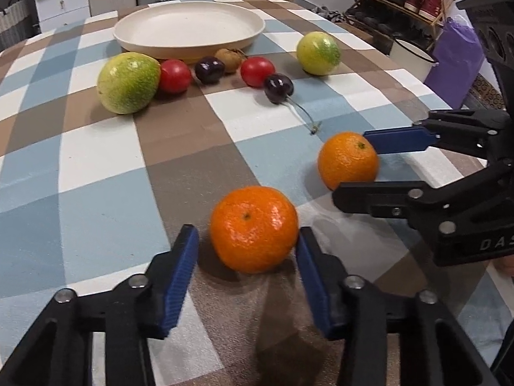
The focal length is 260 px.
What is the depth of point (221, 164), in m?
0.17
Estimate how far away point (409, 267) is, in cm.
13.1
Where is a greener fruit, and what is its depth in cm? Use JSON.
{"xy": [128, 80], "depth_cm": 16.5}
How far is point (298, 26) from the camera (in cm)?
38.3
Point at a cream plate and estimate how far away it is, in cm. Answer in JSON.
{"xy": [191, 31], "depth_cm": 31.3}
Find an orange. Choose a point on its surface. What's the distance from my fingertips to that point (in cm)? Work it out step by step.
Where the fingertips would meet: pixel (245, 232), depth: about 13.1 cm
Orange: pixel (254, 227), depth: about 10.7 cm
Forward = object depth - fingertip depth = 10.7 - 13.1 = -2.4 cm
Right of the fingertips: about 0.4 cm
Down from the fingertips: about -0.9 cm
Straight-line distance = sqrt(forward^2 + right^2 + down^2) = sqrt((-2.4)^2 + 0.4^2 + (-0.9)^2) = 2.6 cm
